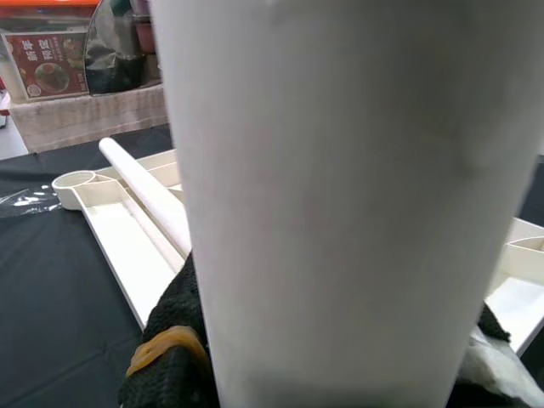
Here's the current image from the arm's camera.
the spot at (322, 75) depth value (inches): 1.6
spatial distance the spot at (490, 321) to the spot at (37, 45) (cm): 128.3
